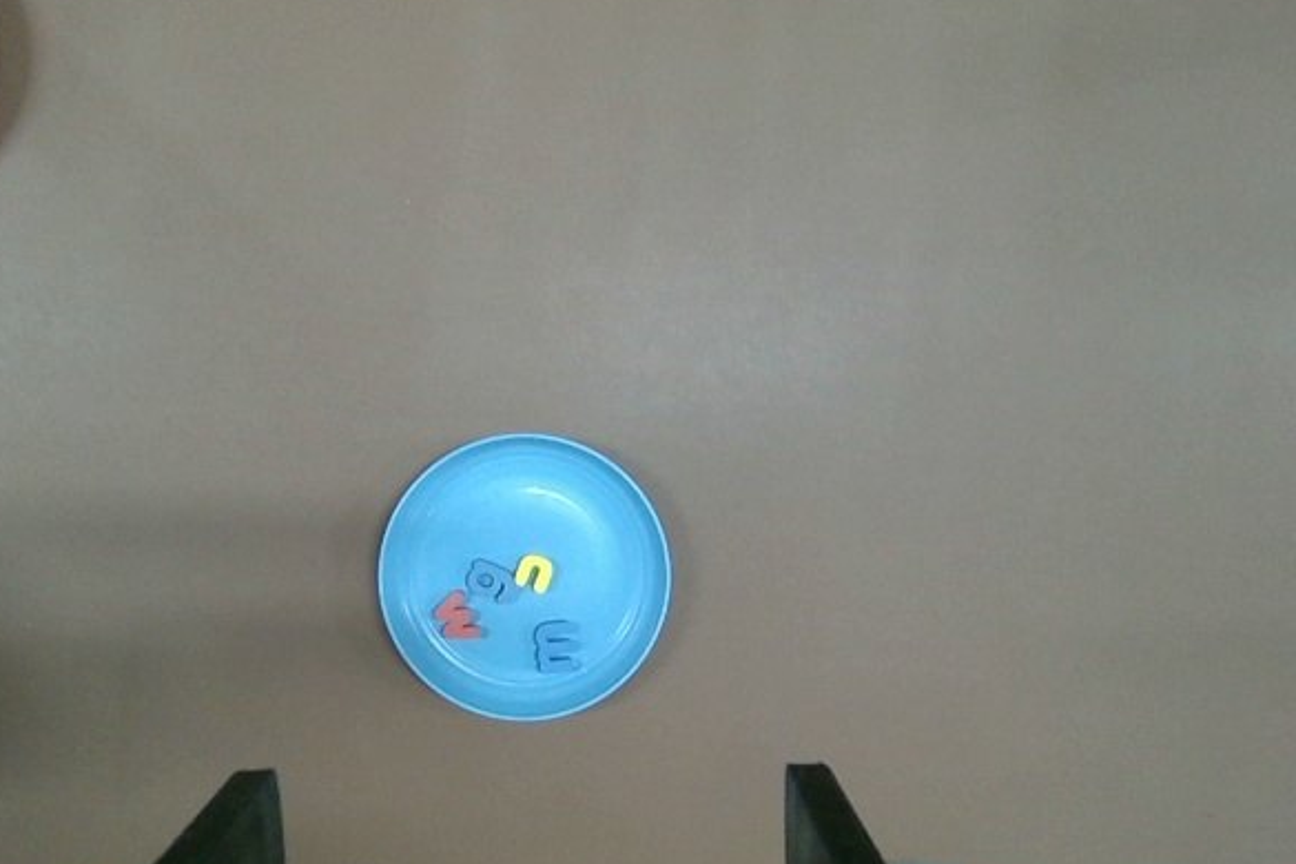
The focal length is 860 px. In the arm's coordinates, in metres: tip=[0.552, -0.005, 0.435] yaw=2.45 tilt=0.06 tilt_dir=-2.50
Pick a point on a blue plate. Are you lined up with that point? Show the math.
Blue plate: pixel (588, 521)
Spot straight below the gripper: (561, 516)
Error right in the picture ~ 0.018 m
Error up in the picture ~ -0.005 m
Picture right, in the arm's axes = (cos(yaw), sin(yaw)) = (cos(2.45), sin(2.45)) = (-0.770, 0.638)
Picture up, in the arm's axes = (-sin(yaw), cos(yaw)) = (-0.638, -0.770)
Move = error right * picture right + error up * picture up = 0.018 * (-0.770, 0.638) + (-0.005) * (-0.638, -0.770) = (-0.011, 0.015) m
Target = tip + move = (0.552, -0.005) + (-0.011, 0.015) = (0.541, 0.010) m
Length of the move = sqrt((-0.011)**2 + 0.015**2) = 0.019 m
Lined up (within 0.02 m)? 0.019 < 0.02, so yes
